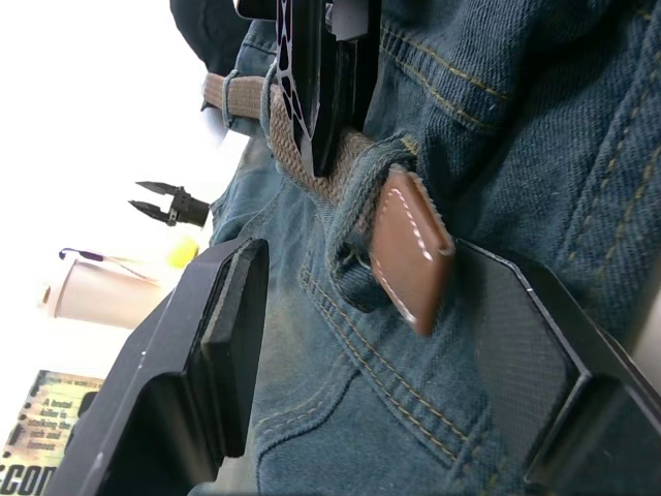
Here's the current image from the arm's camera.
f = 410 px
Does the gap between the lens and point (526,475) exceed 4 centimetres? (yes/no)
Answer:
yes
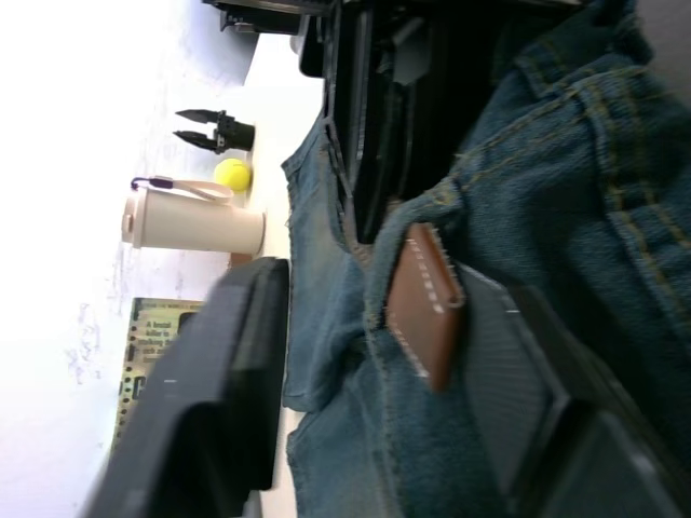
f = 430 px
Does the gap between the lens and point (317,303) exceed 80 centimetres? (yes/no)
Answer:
no
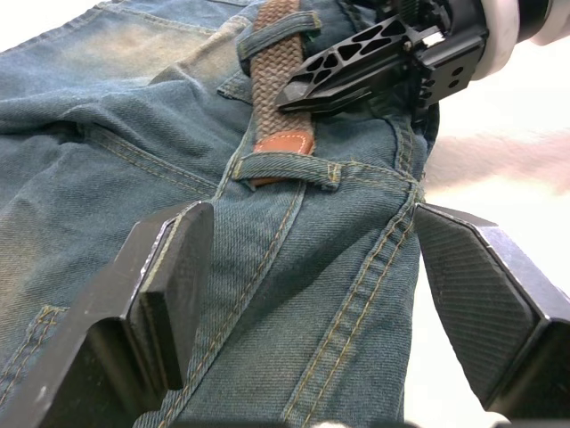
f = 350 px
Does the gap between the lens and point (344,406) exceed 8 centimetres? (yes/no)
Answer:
yes
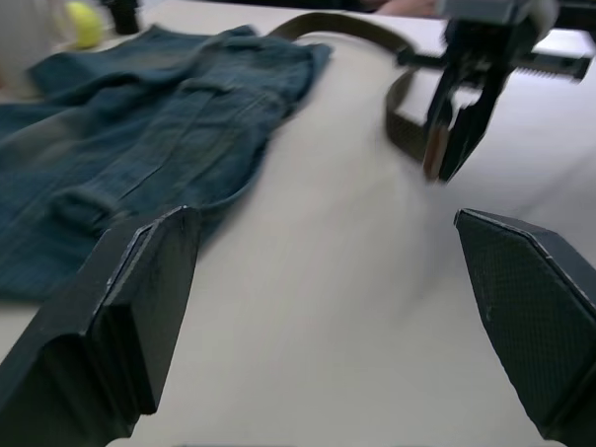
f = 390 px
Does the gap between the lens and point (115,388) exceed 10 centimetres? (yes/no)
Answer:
no
